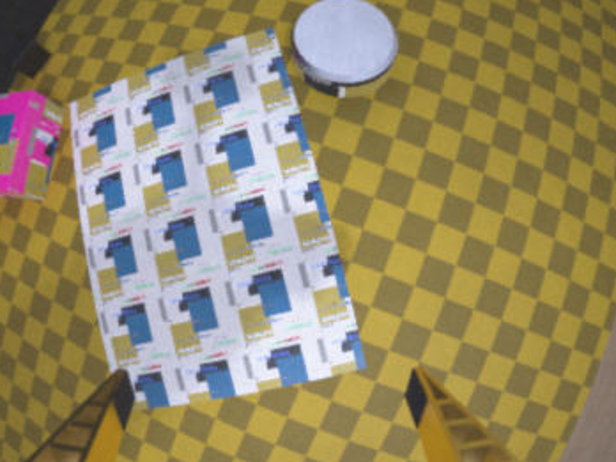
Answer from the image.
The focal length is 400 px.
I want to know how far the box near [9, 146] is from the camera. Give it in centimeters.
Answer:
27.2 cm.
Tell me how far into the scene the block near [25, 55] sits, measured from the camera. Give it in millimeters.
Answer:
311 mm.
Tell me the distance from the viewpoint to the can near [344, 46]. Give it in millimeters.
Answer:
281 mm.
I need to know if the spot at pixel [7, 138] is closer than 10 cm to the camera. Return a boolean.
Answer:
False
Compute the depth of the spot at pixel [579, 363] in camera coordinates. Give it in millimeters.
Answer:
273 mm.
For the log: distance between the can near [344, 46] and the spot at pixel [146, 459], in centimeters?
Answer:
37.6 cm.
